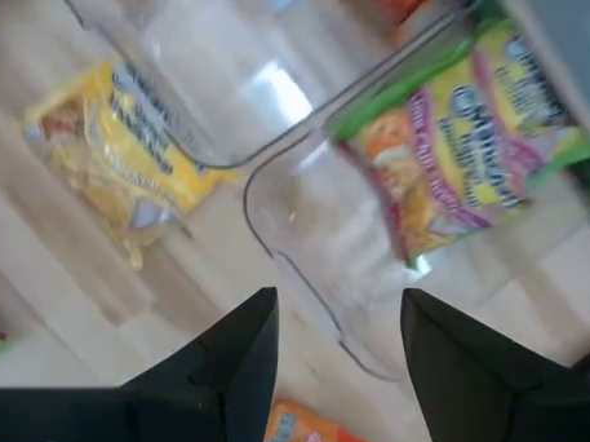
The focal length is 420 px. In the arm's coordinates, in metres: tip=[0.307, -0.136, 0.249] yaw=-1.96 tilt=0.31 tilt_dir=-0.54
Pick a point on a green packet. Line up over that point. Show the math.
Green packet: at (462, 146)
Where the gripper would land: (303, 239)
Gap right in the image ≈ 0.117 m
Gap up in the image ≈ 0.073 m
Image right, in the arm's axes = (cos(yaw), sin(yaw)) = (cos(-1.96), sin(-1.96)) = (-0.379, -0.925)
Image up, in the arm's axes = (-sin(yaw), cos(yaw)) = (0.925, -0.379)
Move = gap right * image right + gap up * image up = 0.117 * (-0.379, -0.925) + 0.073 * (0.925, -0.379) = (0.023, -0.136) m
Target = tip + move = (0.307, -0.136) + (0.023, -0.136) = (0.330, -0.272) m
Length of the move = sqrt(0.023^2 + (-0.136)^2) = 0.138 m
Lined up to begin with (within 0.02 m)? 0.138 >= 0.02, so no
